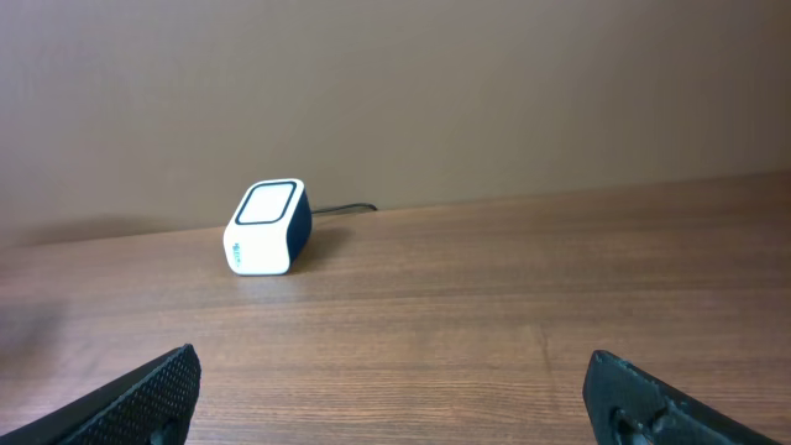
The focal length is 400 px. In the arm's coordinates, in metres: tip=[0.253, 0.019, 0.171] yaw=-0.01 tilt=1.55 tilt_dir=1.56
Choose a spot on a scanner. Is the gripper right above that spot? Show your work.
Scanner: pixel (266, 226)
Going straight down, the gripper lands: below the image
Gap right in the image ≈ -0.180 m
Gap up in the image ≈ 0.378 m
Image right, in the arm's axes = (cos(yaw), sin(yaw)) = (cos(-0.01), sin(-0.01)) = (1.000, -0.010)
Image up, in the arm's axes = (-sin(yaw), cos(yaw)) = (0.010, 1.000)
Move = gap right × image right + gap up × image up = -0.180 × (1.000, -0.010) + 0.378 × (0.010, 1.000) = (-0.176, 0.380) m
Goal = tip + move = (0.253, 0.019) + (-0.176, 0.380) = (0.077, 0.399) m
Distance to move = √((-0.176)² + 0.380²) = 0.419 m
Lined up (within 0.02 m)? 0.419 ≥ 0.02, so no
